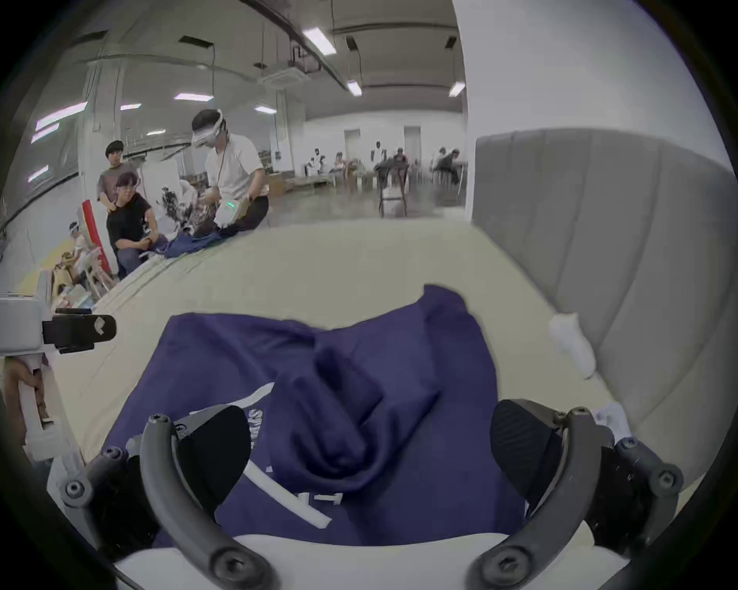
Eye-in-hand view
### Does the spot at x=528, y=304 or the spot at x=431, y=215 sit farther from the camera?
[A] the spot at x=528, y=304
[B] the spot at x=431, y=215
B

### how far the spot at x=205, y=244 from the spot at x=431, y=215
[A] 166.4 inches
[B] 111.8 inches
B

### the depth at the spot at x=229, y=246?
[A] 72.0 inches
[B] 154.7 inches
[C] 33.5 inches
C

